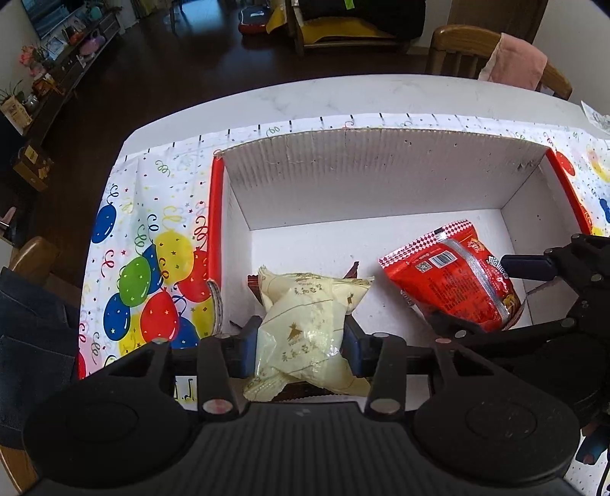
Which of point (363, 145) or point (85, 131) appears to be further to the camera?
point (85, 131)

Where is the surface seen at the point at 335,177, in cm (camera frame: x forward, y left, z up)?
(21.1, -2.5, 5.8)

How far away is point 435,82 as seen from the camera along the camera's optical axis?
13.96 inches

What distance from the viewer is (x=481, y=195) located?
237 mm

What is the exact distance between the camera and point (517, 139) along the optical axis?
168mm

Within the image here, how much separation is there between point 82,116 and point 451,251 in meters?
2.631

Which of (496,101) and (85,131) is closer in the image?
(496,101)

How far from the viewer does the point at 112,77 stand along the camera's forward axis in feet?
5.982

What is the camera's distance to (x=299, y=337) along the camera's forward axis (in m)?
0.125

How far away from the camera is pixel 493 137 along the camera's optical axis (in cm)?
17.0

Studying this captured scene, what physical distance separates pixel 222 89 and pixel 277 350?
5.881 feet

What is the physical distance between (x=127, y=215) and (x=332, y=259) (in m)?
0.239

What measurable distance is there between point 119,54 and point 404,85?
3.360 meters

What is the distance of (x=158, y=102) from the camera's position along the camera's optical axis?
4.977 ft

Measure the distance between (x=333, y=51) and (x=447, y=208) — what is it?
1.863 m

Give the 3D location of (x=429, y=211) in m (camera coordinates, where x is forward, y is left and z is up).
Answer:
(0.260, -0.126, 0.042)

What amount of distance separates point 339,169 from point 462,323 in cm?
13.6

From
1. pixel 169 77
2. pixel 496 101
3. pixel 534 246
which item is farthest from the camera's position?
pixel 169 77

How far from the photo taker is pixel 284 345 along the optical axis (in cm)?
12.5

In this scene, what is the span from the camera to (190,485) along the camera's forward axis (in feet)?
0.115

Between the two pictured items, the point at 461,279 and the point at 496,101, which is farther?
the point at 496,101

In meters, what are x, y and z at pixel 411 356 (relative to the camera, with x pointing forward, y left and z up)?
(0.089, -0.038, -0.035)

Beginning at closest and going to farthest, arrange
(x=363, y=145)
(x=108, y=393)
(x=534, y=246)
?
(x=108, y=393)
(x=363, y=145)
(x=534, y=246)
